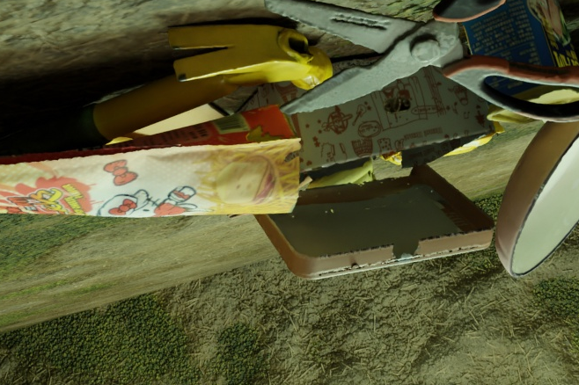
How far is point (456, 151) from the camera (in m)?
0.94
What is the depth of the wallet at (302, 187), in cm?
102.7
